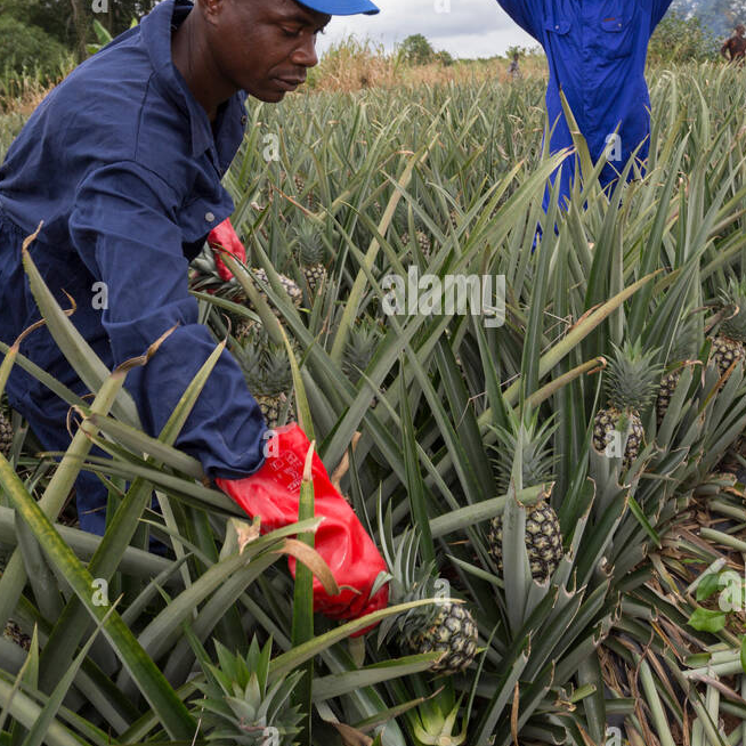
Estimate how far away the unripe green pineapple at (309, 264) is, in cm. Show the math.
Opposite edges: (308, 219), (313, 299)
Actual size ~ 19.5 cm
Size in pixels = sqrt((313 - 308)**2 + (299 - 219)**2) = 80 px
Focal length ~ 730 px
Distance from the camera = focal length * actual size / size in pixels = 730 * 19.5 / 80 = 177.9 cm
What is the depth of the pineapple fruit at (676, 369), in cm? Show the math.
Opposite edges: (694, 331), (657, 420)
Actual size ~ 19.8 cm
Size in pixels = sqrt((694 - 657)**2 + (420 - 331)**2) = 96 px
Distance from the camera = focal length * actual size / size in pixels = 730 * 19.8 / 96 = 150.6 cm
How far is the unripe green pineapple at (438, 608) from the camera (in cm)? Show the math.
Opposite edges: (386, 542), (470, 665)
Actual size ~ 19.5 cm
Size in pixels = sqrt((470 - 386)**2 + (665 - 542)**2) = 149 px
Distance from the camera = focal length * actual size / size in pixels = 730 * 19.5 / 149 = 95.5 cm
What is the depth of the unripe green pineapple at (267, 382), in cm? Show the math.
Opposite edges: (259, 348), (286, 424)
Actual size ~ 13.4 cm
Size in pixels = sqrt((286 - 259)**2 + (424 - 348)**2) = 81 px
Distance from the camera = focal length * actual size / size in pixels = 730 * 13.4 / 81 = 120.8 cm
